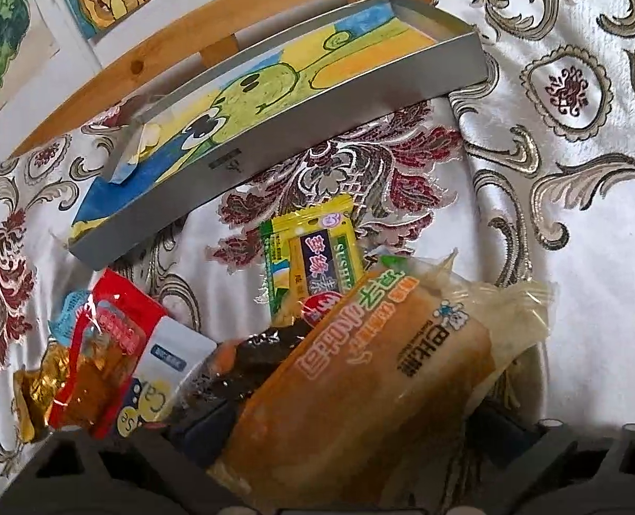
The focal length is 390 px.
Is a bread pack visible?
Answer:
Yes.
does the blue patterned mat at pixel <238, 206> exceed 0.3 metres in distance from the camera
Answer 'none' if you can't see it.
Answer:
none
